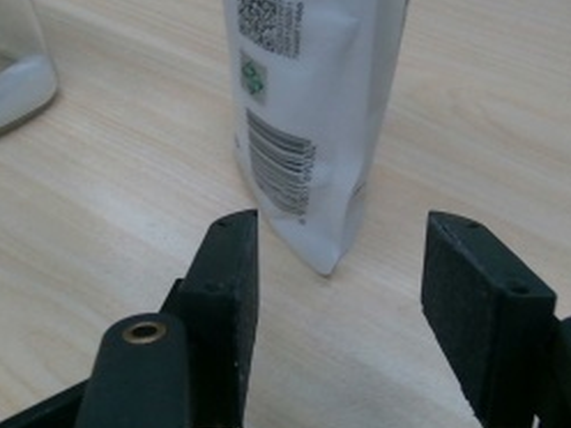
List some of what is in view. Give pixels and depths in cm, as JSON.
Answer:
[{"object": "pouch", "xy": [318, 90], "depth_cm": 12.8}]

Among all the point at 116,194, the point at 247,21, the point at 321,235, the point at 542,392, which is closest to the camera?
the point at 542,392

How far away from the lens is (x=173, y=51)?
24.6 cm

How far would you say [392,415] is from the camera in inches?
5.40

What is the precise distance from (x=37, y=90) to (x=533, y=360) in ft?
0.659

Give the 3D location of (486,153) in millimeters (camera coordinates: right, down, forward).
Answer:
(86, -26, 212)

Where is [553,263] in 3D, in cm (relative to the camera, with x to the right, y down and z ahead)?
(9.6, 1.8, 17.6)

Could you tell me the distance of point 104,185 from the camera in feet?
0.610

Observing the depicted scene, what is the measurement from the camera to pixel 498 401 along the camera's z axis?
0.075 meters

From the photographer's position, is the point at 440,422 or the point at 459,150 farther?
the point at 459,150

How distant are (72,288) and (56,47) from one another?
0.462 ft

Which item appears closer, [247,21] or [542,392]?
[542,392]

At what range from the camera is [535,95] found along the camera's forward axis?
242 mm

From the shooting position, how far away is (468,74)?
0.249m

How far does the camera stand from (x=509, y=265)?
77 millimetres

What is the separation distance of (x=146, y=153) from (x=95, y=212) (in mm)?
34

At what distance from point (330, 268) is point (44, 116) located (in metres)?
0.136

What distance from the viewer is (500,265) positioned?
3.04 inches
